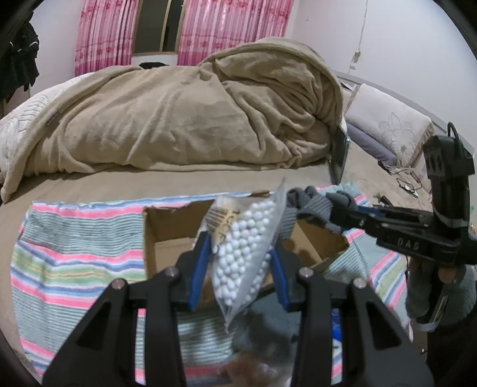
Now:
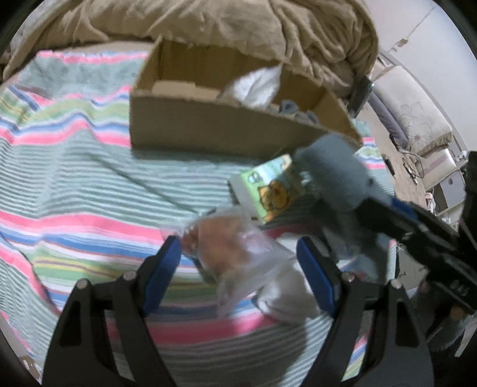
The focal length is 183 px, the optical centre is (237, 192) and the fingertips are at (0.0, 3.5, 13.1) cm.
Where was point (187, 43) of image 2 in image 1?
[169, 209]
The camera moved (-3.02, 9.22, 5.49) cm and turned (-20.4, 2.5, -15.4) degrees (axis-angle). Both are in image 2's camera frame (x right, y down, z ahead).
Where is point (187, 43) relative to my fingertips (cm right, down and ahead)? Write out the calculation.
Match in image 1: (169, 209)
Lens distortion: too large to triangulate
Depth ≈ 15.2 cm
Right of the camera ≈ -5.7 cm
Down from the camera ≈ -17.3 cm
From the fingertips = (right, down, depth) - fingertips = (-5.7, -17.3, 15.2) - (0.0, 3.5, 13.1) = (-5.7, -20.8, 2.1) cm
Would closing now pinch that exact spot? no
